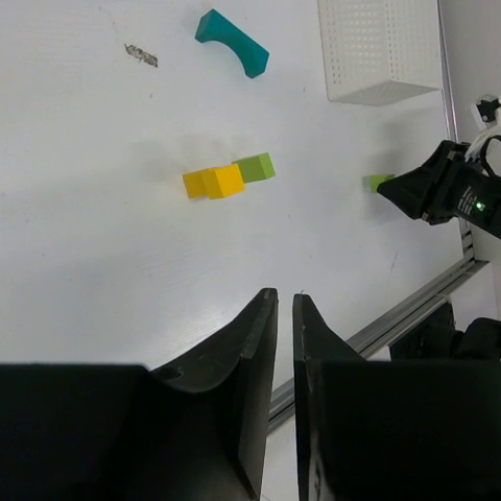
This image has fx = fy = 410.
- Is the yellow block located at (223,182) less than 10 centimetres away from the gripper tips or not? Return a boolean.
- False
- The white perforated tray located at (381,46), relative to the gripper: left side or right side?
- Right.
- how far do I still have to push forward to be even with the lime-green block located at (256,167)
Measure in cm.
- 25.2 centimetres.
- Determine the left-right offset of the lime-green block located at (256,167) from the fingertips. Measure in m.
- 0.041 metres to the left.
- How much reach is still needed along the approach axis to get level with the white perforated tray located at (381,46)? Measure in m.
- 0.401 metres.
